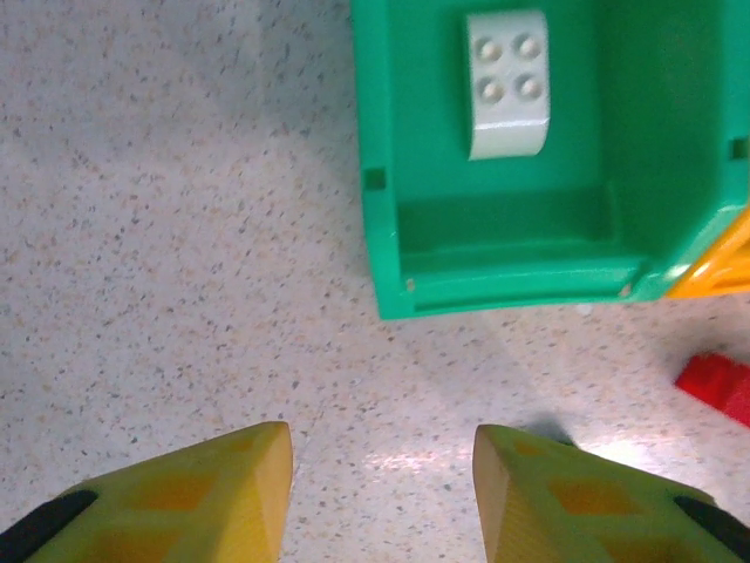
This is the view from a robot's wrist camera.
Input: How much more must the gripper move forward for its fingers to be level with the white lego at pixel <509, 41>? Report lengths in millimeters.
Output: 147mm
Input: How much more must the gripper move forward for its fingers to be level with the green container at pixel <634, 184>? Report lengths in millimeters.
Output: 120mm
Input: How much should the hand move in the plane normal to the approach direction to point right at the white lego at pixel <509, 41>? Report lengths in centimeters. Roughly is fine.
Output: Right 5cm; up 8cm
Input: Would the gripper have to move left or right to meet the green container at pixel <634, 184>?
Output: Right
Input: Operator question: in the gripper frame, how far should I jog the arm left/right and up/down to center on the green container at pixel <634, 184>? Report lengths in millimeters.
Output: Right 105mm; up 23mm
